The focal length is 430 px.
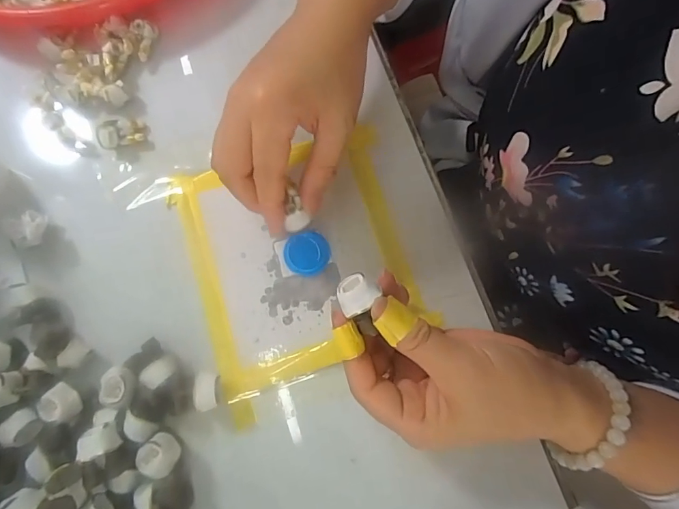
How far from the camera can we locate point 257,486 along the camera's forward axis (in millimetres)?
250

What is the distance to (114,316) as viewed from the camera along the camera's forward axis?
267 mm

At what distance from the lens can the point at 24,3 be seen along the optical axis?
0.303m

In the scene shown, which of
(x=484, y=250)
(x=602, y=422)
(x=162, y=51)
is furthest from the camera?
(x=484, y=250)

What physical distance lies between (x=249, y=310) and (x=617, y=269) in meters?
0.207

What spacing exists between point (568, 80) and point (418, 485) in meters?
0.231

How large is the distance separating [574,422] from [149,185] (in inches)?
11.43

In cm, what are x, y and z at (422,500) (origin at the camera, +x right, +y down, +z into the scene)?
(4.6, 13.8, 24.4)

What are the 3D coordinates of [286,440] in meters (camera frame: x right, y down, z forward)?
(-0.033, 0.113, 0.258)

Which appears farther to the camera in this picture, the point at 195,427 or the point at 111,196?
the point at 111,196

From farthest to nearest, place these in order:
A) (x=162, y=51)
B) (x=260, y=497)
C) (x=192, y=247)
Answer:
(x=162, y=51) > (x=192, y=247) > (x=260, y=497)

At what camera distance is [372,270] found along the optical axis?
28.0 centimetres

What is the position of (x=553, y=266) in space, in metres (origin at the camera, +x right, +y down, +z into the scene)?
(0.132, 0.007, 0.277)

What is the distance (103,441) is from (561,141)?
0.292 m

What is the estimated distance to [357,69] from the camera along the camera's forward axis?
0.242 m

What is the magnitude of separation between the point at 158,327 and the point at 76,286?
0.214 ft

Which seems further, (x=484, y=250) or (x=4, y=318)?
(x=484, y=250)

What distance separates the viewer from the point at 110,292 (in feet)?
0.896

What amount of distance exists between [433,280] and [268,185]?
0.407 feet

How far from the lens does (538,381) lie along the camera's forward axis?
219 millimetres

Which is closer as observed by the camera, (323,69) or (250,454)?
(323,69)

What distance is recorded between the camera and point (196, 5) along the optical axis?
31.3 cm

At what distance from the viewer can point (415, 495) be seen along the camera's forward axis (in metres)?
0.245
